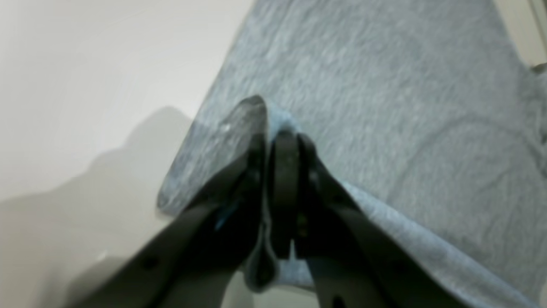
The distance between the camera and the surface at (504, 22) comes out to 364 mm.
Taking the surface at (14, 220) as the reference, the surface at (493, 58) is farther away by 236 mm.
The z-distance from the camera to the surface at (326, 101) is 196 mm.
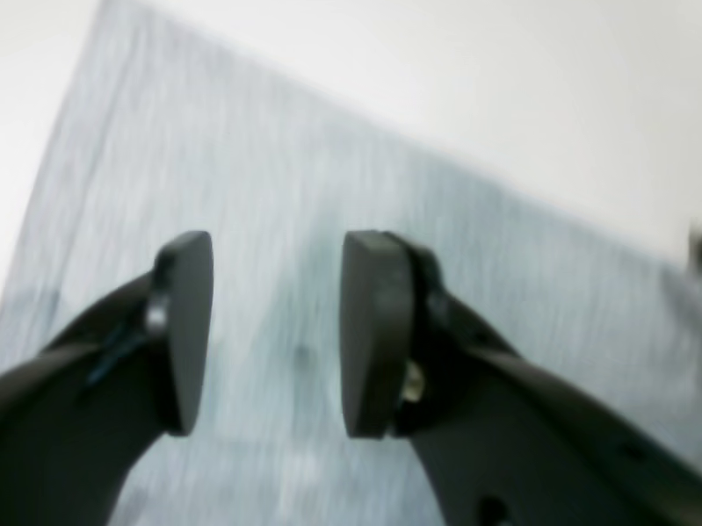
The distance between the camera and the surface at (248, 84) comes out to 230 mm.
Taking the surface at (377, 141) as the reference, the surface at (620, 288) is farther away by 59 mm.
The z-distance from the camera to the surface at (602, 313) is 305 mm.
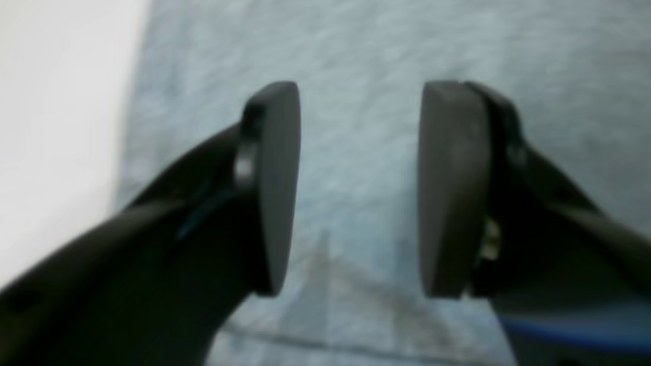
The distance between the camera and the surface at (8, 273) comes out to 215 mm.
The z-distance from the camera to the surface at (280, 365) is 229 mm.
